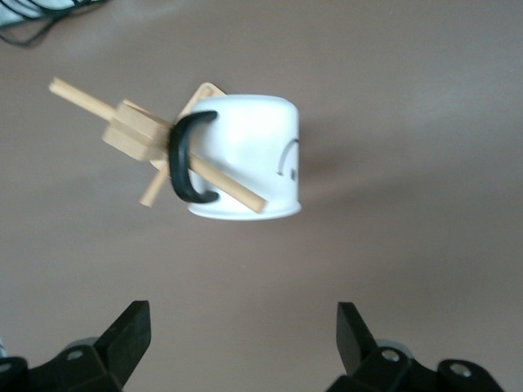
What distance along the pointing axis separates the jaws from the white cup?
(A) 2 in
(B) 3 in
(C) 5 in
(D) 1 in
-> B
